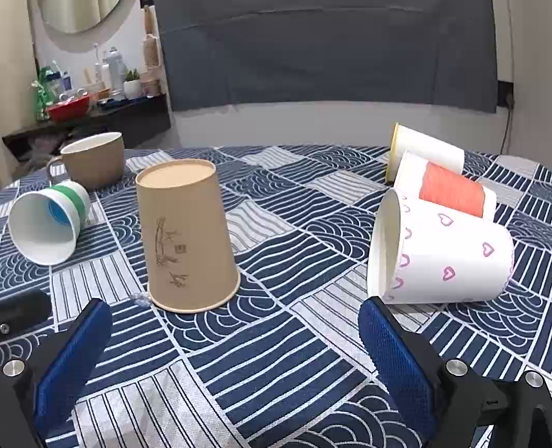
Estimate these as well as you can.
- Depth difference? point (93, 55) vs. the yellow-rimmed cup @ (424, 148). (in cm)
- 66.6cm.
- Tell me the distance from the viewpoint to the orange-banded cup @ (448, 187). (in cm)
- 22.9cm.
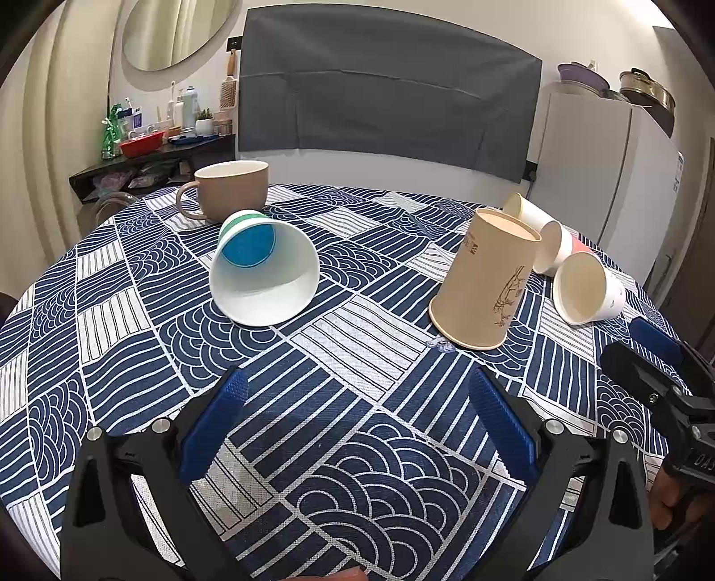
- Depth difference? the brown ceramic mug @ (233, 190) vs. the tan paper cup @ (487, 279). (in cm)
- 12.0cm.
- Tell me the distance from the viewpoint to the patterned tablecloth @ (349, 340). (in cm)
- 18.6cm.
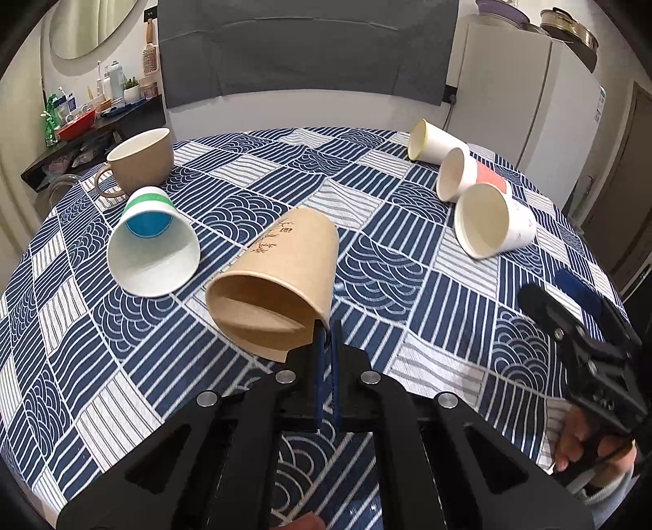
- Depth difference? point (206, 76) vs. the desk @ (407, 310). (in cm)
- 46.8cm.
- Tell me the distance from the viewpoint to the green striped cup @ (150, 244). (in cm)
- 20.7cm.
